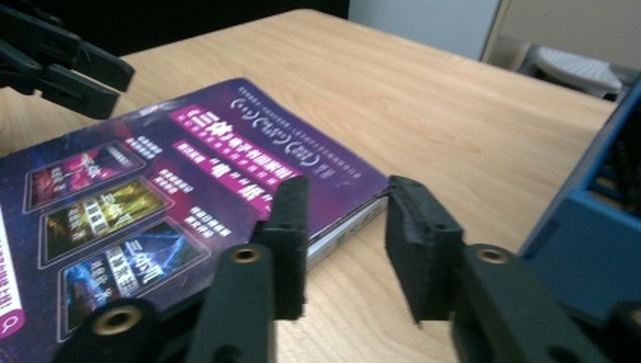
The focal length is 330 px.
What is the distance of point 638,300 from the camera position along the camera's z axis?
4.48 inches

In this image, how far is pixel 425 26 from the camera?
1484 millimetres

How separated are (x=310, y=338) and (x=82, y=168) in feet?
0.60

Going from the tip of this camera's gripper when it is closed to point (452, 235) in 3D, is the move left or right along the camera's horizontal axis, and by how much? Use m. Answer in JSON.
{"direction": "right", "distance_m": 0.021}

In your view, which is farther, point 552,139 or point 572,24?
point 572,24

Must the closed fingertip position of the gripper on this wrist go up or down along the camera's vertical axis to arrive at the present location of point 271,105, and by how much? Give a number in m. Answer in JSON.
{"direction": "up", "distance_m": 0.070}

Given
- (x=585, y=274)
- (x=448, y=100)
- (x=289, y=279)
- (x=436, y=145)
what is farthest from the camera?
(x=448, y=100)

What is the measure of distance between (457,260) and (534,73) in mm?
2069

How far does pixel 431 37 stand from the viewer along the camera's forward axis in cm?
148.6

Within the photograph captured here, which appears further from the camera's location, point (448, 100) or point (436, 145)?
point (448, 100)

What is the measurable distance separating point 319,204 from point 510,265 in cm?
13.3

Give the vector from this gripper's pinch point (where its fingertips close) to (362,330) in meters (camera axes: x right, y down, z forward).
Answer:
(0.014, 0.071, 0.058)

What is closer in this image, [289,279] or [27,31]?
[289,279]

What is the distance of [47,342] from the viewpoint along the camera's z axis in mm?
138

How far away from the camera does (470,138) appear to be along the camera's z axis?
0.30 m

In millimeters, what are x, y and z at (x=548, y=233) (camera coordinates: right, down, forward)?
(89, 20, 126)

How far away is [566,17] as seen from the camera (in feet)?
3.76

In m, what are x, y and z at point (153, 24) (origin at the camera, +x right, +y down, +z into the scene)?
(-0.650, -0.613, 1.278)

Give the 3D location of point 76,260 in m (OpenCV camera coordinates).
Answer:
(-0.123, 0.040, 0.165)

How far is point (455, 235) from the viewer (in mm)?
72

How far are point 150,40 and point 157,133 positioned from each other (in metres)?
1.30

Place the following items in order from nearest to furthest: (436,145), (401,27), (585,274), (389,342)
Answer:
1. (585,274)
2. (389,342)
3. (436,145)
4. (401,27)

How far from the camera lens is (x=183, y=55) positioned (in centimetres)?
43.1

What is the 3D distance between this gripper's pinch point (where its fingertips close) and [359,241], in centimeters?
10.6

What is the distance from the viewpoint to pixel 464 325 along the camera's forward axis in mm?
69

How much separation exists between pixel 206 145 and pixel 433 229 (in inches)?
7.70
